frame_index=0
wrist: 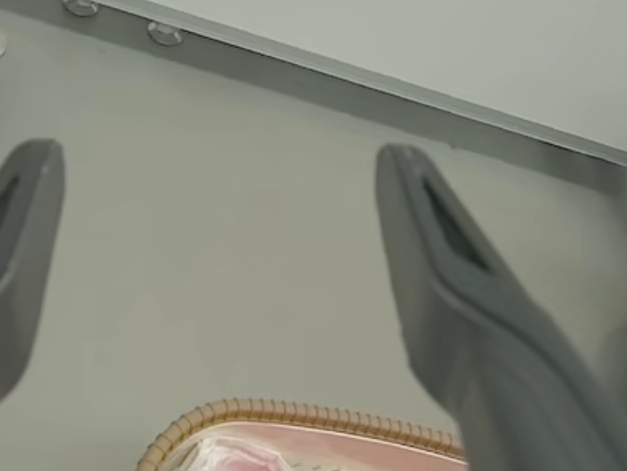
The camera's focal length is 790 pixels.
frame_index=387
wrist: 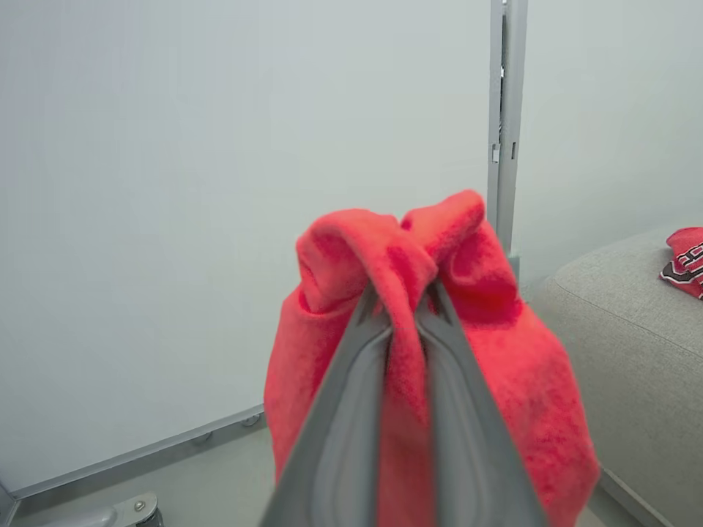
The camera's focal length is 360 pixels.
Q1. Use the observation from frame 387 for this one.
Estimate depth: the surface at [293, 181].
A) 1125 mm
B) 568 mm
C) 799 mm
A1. B

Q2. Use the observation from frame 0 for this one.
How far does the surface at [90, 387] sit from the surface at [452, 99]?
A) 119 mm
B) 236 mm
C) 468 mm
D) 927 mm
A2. C

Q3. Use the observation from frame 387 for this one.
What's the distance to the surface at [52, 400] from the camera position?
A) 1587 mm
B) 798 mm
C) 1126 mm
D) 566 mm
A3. D

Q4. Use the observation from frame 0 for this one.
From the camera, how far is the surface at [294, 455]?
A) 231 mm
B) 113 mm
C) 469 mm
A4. C

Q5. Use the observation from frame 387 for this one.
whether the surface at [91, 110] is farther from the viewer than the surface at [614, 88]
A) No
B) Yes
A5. A

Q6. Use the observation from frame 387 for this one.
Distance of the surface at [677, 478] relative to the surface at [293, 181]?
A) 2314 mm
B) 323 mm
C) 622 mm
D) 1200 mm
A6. C

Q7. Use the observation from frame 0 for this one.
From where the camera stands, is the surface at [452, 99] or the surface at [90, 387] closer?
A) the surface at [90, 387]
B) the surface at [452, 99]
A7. A

